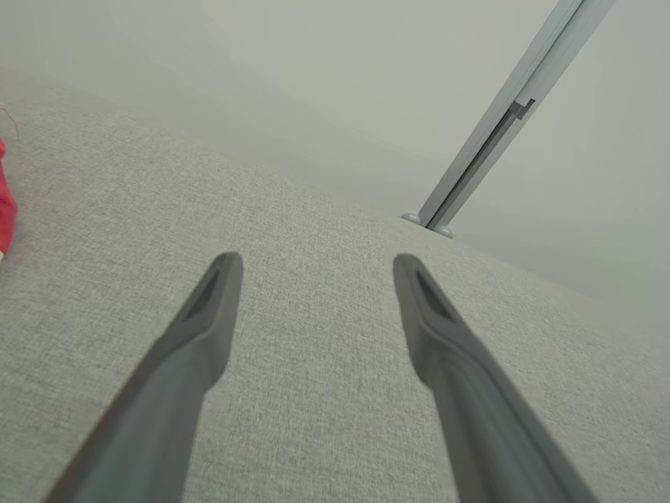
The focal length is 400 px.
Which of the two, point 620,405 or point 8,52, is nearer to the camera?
point 620,405

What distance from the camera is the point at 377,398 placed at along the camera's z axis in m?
0.231

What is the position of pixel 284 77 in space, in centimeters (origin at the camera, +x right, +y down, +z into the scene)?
(-8.1, -28.3, 63.4)

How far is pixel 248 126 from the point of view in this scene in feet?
2.255

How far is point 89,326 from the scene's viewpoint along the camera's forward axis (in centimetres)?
19.5

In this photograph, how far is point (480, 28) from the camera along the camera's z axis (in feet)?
1.881

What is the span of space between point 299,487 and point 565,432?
0.196 meters

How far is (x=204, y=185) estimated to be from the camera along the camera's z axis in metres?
0.330

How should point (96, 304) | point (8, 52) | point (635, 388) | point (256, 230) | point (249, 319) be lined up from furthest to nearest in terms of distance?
point (8, 52)
point (635, 388)
point (256, 230)
point (249, 319)
point (96, 304)

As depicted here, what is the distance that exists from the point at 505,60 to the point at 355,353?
554 mm

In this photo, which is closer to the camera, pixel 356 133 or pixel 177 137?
pixel 177 137

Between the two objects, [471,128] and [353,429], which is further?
[471,128]

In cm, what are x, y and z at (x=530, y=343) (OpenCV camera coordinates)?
(16.5, 7.7, 33.7)

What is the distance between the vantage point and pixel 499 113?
0.644 metres

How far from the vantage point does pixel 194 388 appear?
0.247ft

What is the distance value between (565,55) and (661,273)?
497mm

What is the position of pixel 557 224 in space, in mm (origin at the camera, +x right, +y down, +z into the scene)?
(419, -52, 746)

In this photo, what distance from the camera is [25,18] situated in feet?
2.001

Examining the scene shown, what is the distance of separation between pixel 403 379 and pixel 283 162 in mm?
546

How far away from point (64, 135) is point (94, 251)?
143mm

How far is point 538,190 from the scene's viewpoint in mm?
712

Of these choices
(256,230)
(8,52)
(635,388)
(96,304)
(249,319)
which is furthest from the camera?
(8,52)
